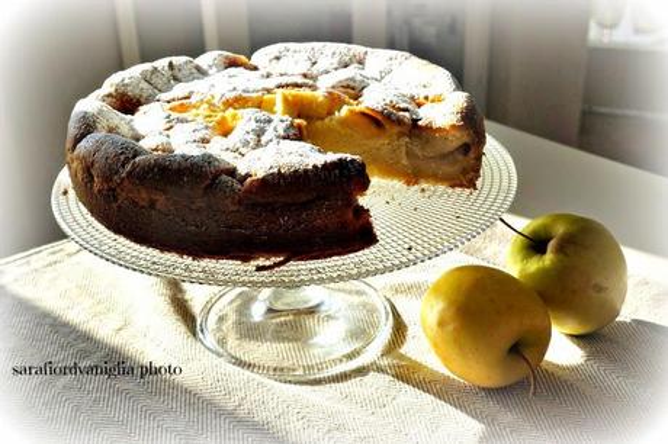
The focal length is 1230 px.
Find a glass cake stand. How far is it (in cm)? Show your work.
Pixel: (312, 289)
Endpoints: (82, 245), (508, 206)
Apparent size = √((508 - 82)² + (245 - 206)²) = 428 px
Actual size ≈ 25.3 cm
Distance from the camera = focal length × actual size / apparent size = 1230 × 25.3 / 428 = 72.7 cm
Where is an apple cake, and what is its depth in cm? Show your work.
Pixel: (266, 145)
Endpoints: (68, 169), (481, 122)
Apparent size = √((481 - 68)² + (169 - 122)²) = 416 px
Actual size ≈ 24.4 cm
Distance from the camera = focal length × actual size / apparent size = 1230 × 24.4 / 416 = 72.1 cm
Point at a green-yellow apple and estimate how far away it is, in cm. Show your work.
Pixel: (485, 325)
Endpoints: (429, 289), (540, 362)
Apparent size = √((540 - 429)² + (362 - 289)²) = 133 px
Actual size ≈ 7.2 cm
Distance from the camera = focal length × actual size / apparent size = 1230 × 7.2 / 133 = 66.6 cm
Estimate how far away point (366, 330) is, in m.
0.75
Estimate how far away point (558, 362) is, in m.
0.70
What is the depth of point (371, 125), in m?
0.75
